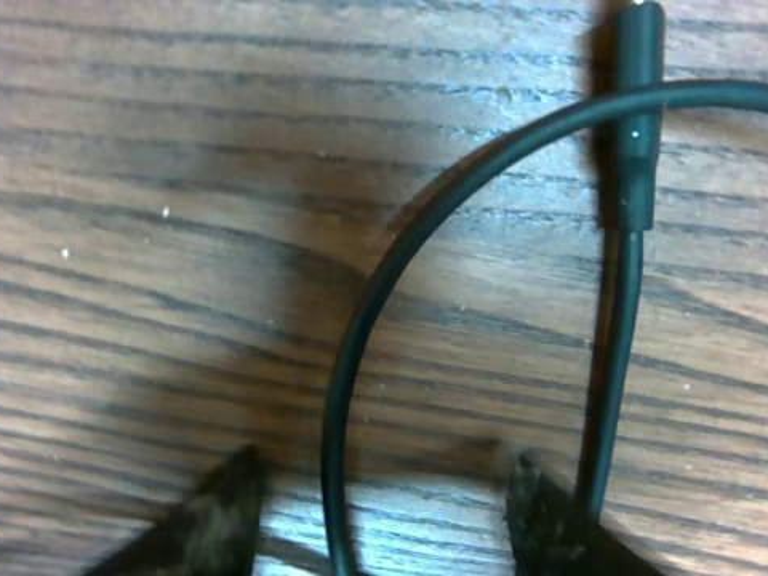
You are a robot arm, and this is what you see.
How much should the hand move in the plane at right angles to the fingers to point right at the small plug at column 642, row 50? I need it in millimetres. Move the gripper 42 mm to the right and 70 mm up.
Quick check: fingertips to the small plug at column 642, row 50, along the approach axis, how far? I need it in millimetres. The small plug at column 642, row 50: 22 mm.
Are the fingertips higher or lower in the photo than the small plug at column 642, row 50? The fingertips are lower in the photo.
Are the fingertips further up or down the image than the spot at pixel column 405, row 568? The fingertips are further up in the image.
